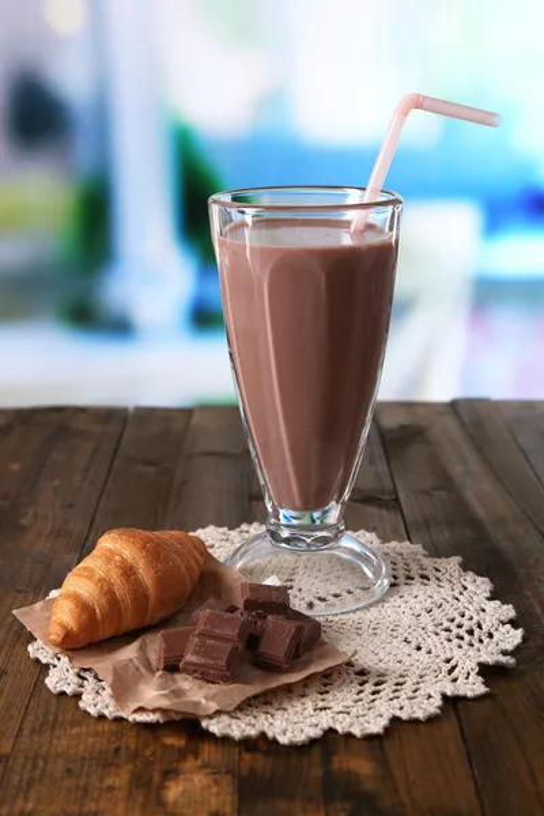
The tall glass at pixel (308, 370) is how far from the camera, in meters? 0.749m
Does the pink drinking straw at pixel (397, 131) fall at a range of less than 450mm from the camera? no
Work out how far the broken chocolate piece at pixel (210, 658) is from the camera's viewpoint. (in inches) 26.2in
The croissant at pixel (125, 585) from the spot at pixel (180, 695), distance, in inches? 2.5in
